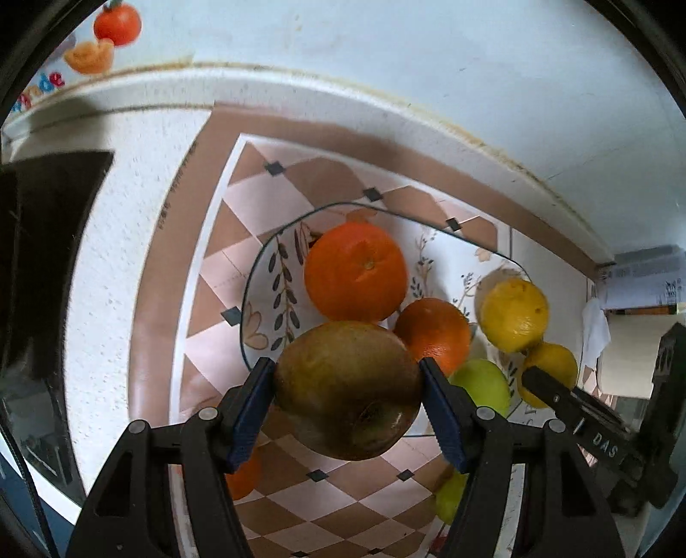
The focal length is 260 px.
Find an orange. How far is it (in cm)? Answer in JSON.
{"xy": [356, 270], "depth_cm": 14.0}
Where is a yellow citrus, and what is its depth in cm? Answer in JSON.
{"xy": [513, 316], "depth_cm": 16.8}
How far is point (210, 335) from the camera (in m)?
0.171
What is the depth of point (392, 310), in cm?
15.8
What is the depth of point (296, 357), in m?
0.101
